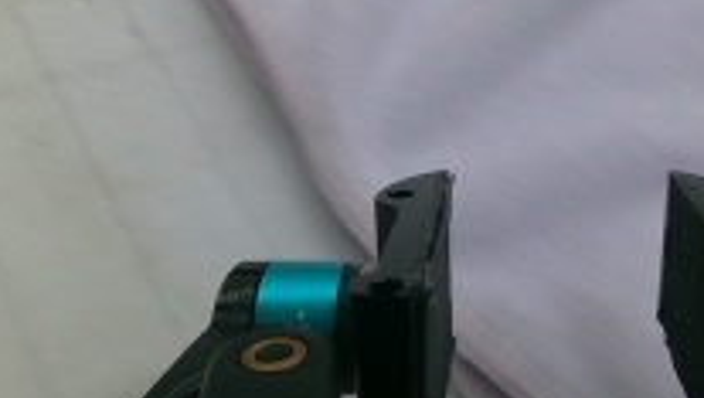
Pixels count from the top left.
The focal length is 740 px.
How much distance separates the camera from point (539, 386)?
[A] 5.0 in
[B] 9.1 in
A
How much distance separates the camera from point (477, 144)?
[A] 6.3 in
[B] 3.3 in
A
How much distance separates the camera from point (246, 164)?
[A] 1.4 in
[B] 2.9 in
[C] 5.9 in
C
